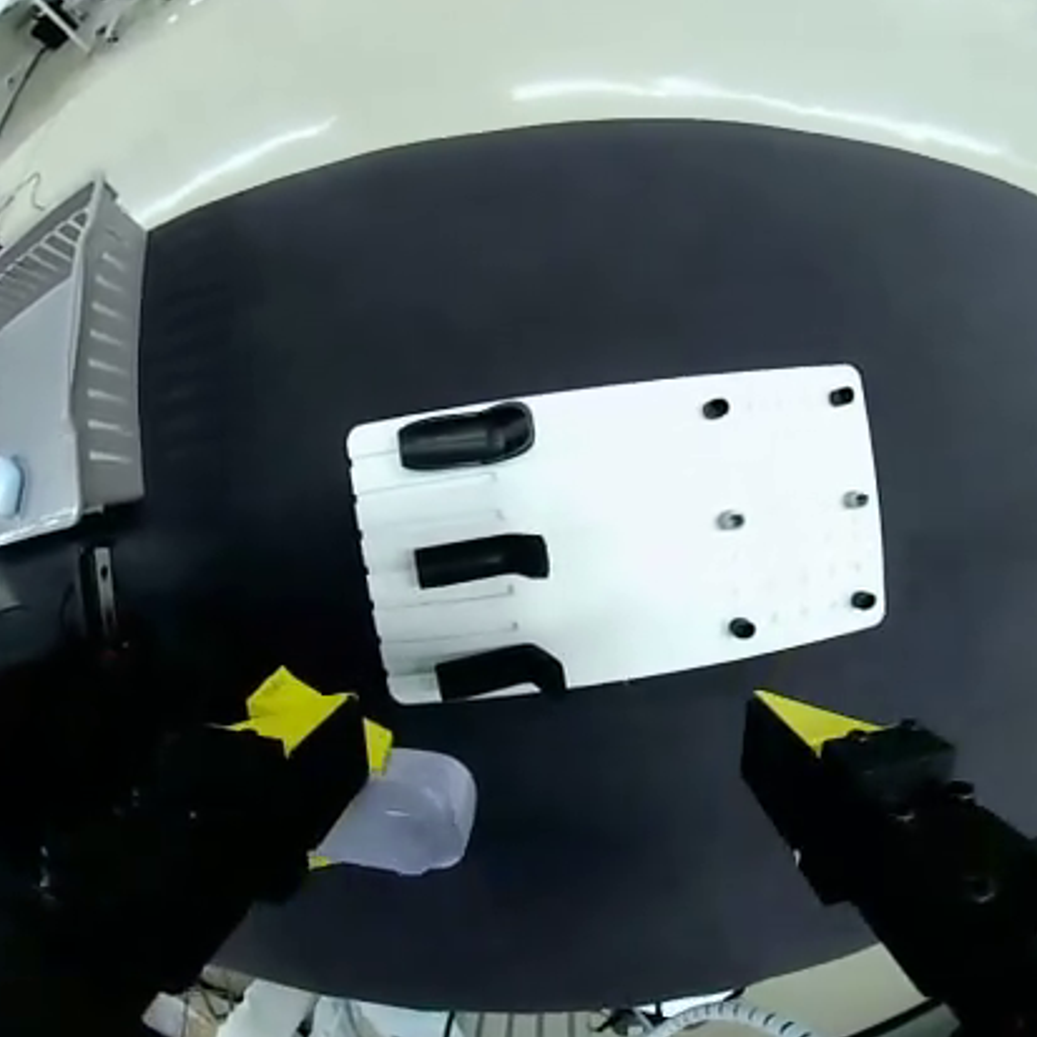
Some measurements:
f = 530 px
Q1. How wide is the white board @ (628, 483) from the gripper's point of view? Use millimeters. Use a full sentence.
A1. The white board @ (628, 483) measures 154 millimeters across.

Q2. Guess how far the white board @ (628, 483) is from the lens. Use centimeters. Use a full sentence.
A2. The distance between the lens and the white board @ (628, 483) is 27.4 centimeters.

